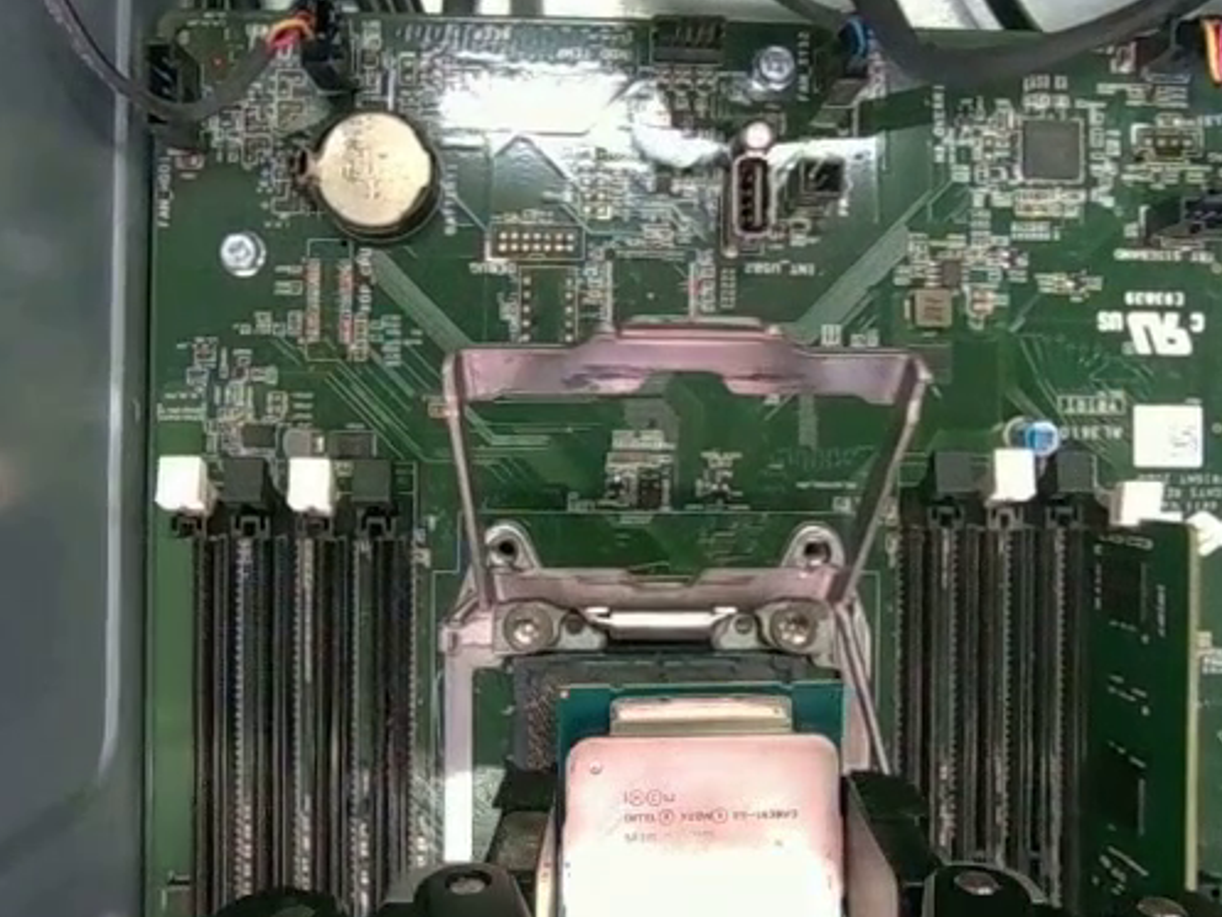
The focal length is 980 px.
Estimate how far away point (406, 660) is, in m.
0.172
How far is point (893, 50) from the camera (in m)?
0.159
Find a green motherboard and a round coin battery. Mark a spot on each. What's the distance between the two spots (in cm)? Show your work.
Green motherboard: at (1043, 325), depth ≈ 18.1 cm
Round coin battery: at (374, 168), depth ≈ 16.9 cm
Gap in the image plane ≈ 12.4 cm
Depth gap = 18.1 - 16.9 = 1.2 cm
Straight-line distance = √(gap in the image plane² + depth gap²) = √(12.4² + 1.2²) = 12.5 cm
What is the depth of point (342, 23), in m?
0.167
